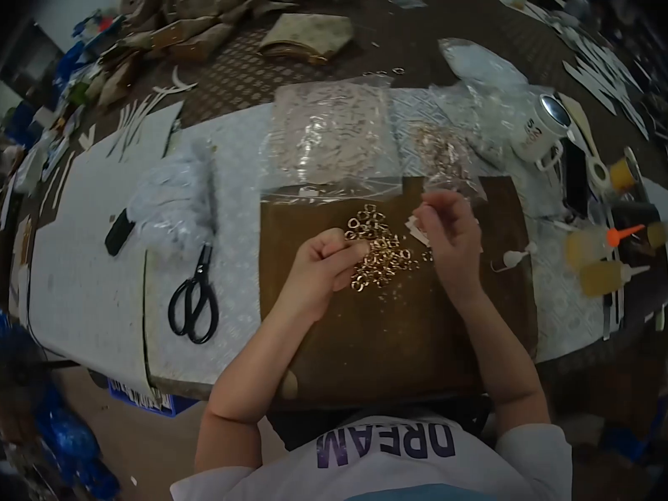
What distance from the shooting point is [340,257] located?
0.28m

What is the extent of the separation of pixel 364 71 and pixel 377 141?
228 mm

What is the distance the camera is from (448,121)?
16.90 inches

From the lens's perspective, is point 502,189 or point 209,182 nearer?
point 502,189

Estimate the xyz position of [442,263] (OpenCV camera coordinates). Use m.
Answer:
(0.117, 0.013, 0.262)

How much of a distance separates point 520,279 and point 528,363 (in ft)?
0.46

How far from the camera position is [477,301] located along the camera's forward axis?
0.856 feet

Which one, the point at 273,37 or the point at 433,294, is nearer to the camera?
the point at 433,294

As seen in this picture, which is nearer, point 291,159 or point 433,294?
point 433,294

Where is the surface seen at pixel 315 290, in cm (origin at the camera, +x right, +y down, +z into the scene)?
(-2.0, 4.4, 27.6)

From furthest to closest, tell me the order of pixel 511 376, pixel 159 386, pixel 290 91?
1. pixel 290 91
2. pixel 159 386
3. pixel 511 376

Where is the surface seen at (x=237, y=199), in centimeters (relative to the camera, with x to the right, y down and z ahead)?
(-16.9, -9.1, 42.4)

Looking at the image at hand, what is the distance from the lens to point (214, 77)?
52.2 cm

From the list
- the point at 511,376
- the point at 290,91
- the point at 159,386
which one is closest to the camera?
the point at 511,376

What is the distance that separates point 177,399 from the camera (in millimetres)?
801

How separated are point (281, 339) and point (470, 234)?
0.794 ft

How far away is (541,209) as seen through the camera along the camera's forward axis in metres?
0.38

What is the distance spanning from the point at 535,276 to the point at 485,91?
0.40 m

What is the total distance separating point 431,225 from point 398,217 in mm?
114

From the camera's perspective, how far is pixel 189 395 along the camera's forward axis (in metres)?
0.36

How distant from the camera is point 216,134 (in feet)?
1.52

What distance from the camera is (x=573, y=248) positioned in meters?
0.36

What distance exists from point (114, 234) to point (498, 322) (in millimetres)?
721
